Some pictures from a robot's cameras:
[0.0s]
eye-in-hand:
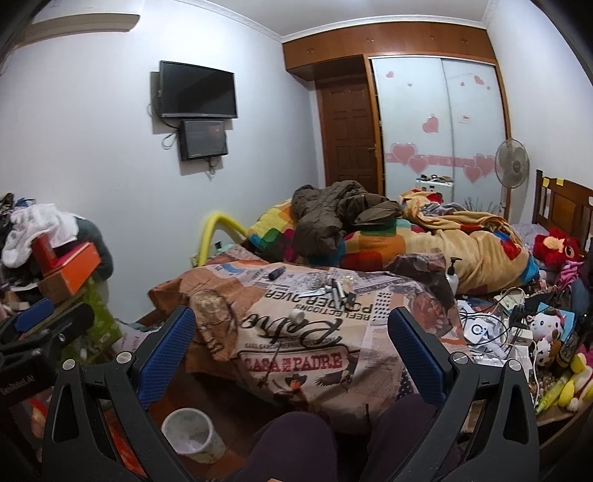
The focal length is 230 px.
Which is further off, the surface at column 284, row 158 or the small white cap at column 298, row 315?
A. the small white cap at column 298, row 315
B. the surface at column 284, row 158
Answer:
B
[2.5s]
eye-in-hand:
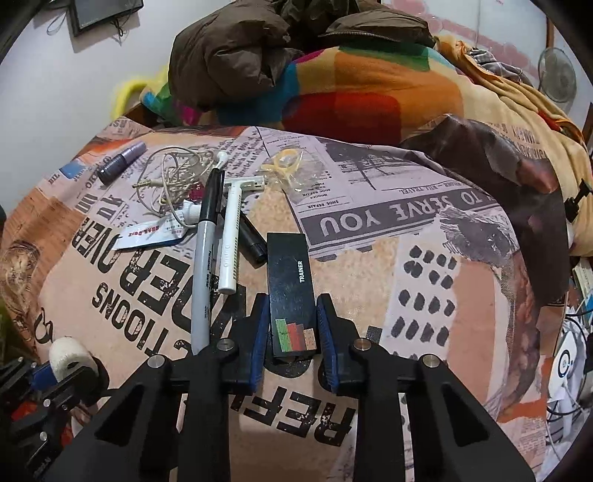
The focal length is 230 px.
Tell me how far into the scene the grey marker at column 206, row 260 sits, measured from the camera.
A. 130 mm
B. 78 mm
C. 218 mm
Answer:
A
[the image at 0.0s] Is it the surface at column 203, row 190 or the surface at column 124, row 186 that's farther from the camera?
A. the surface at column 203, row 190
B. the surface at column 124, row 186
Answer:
A
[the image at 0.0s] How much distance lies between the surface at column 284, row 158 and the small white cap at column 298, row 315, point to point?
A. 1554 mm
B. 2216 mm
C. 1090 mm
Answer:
B
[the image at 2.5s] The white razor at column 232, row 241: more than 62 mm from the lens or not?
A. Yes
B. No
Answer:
A
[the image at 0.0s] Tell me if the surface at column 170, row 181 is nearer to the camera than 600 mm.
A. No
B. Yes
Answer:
A
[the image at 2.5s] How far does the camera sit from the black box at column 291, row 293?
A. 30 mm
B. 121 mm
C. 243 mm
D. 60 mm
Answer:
B
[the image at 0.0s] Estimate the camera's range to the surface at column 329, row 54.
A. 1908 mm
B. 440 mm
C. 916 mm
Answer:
A
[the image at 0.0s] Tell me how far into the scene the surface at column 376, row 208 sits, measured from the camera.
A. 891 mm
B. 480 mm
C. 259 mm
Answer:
A
